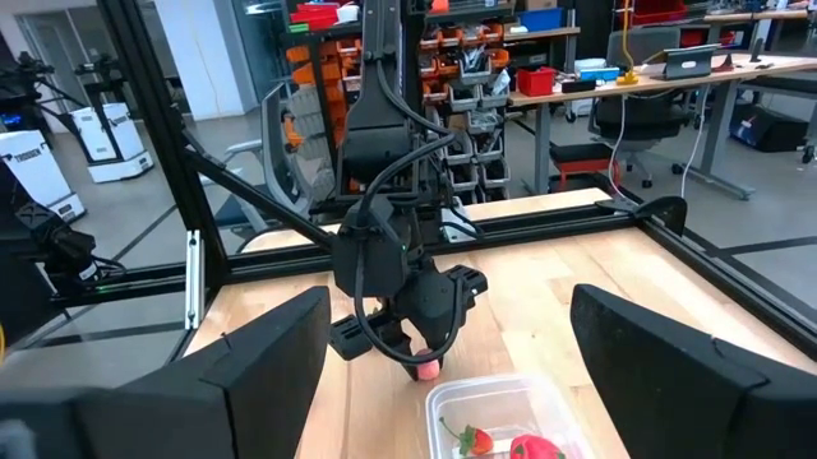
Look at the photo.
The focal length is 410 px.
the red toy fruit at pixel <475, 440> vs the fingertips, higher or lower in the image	lower
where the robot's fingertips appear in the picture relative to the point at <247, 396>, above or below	above
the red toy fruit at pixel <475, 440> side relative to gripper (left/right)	right
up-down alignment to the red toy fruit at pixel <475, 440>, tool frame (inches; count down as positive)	10
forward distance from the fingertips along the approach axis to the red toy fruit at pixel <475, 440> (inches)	7
